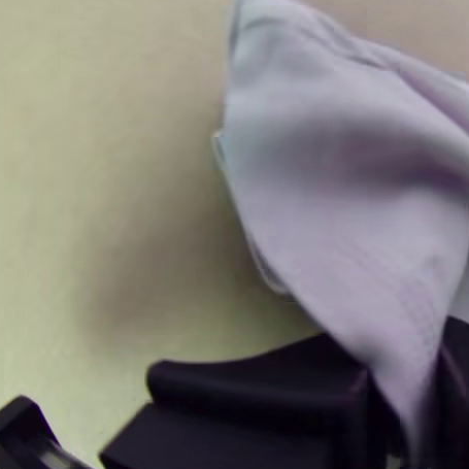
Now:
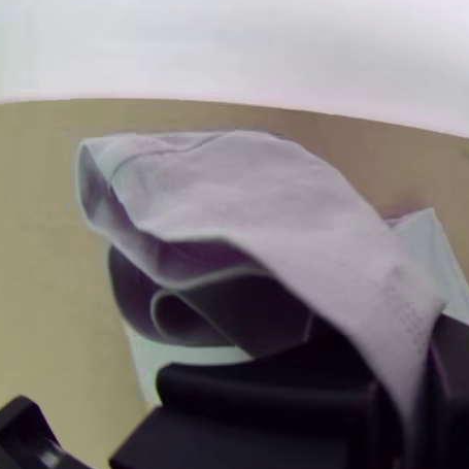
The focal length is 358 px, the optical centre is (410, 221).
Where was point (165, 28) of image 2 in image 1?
out of view
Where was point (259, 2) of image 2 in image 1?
out of view
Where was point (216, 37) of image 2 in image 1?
out of view
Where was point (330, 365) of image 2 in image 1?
on the gripper
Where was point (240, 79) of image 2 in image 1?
out of view
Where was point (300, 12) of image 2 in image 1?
out of view
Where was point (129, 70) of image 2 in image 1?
out of view
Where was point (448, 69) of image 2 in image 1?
out of view
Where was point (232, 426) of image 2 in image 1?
on the gripper
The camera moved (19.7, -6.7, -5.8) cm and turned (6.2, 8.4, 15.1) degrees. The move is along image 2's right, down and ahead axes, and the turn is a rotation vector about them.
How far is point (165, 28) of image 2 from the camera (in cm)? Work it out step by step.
Match in image 1: out of view, so can't triangulate
Depth by eye ≈ 24.1 cm
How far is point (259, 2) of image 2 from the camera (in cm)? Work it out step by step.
Match in image 1: out of view, so can't triangulate
Depth by eye ≈ 27.3 cm
